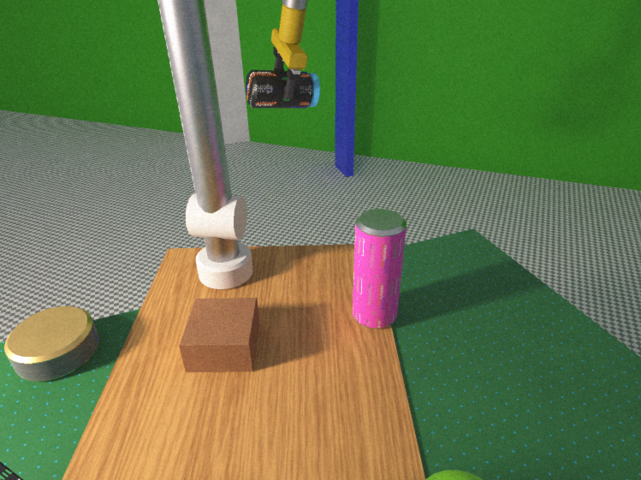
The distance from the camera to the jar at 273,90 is 834mm.
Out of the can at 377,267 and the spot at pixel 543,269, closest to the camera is the can at 377,267.
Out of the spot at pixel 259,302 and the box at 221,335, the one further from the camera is the spot at pixel 259,302.
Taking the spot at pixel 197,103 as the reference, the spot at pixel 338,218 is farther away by 1755mm.
